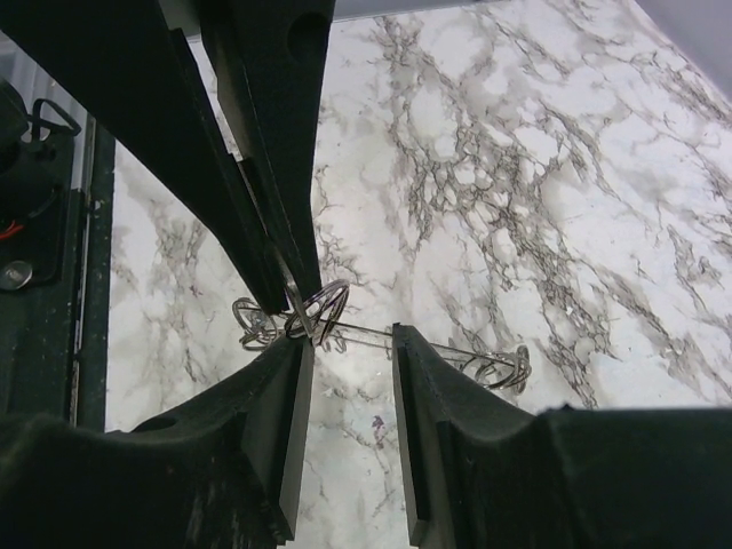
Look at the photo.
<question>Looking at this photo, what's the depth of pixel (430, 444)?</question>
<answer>I'd estimate 7.6 cm.</answer>
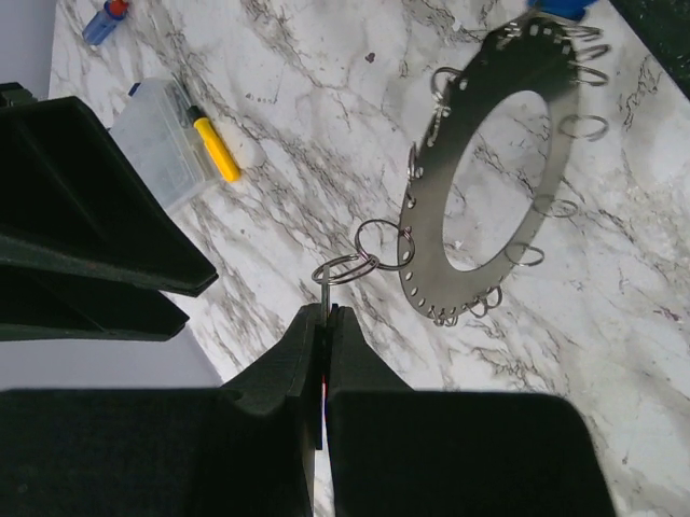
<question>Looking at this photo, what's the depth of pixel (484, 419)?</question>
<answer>I'd estimate 3.3 cm.</answer>
